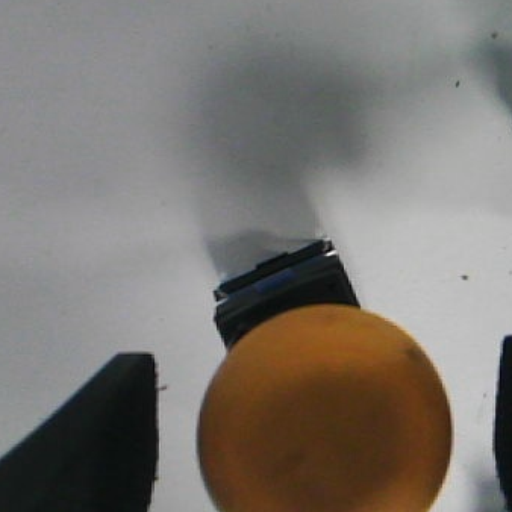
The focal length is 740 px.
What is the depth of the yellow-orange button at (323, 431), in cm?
11.0
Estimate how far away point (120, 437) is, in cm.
8.9
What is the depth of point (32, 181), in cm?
18.3
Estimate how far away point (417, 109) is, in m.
0.188
